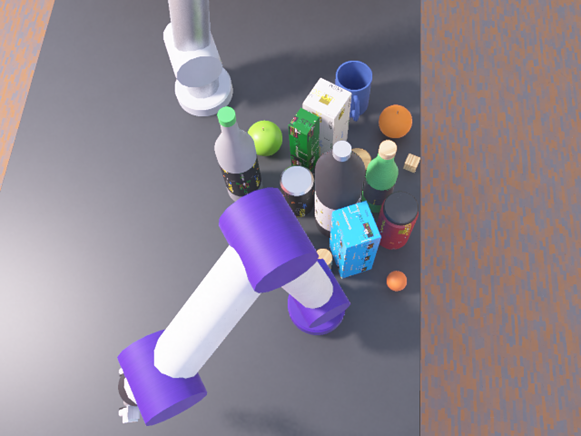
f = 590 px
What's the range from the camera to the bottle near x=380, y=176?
~110.7 centimeters.
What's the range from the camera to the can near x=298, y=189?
~114.4 centimeters.
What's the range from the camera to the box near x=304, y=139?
~113.9 centimeters.
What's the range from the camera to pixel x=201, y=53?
~117.7 centimeters.
